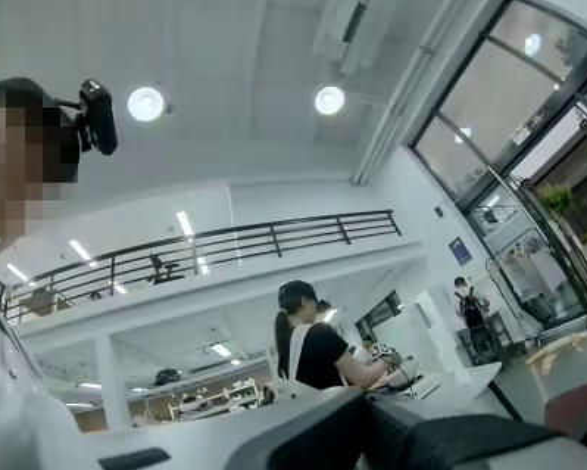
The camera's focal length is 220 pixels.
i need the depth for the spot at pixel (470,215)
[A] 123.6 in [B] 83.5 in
[A] 123.6 in
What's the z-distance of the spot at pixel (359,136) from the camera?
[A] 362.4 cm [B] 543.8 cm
[B] 543.8 cm
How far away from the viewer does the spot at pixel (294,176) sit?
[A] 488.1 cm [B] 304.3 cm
[A] 488.1 cm
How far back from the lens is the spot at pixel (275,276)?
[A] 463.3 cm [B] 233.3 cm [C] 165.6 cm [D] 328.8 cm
[D] 328.8 cm
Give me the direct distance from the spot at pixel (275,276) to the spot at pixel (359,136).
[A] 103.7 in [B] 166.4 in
[B] 166.4 in
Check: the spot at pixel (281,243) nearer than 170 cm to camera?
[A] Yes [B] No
[B] No
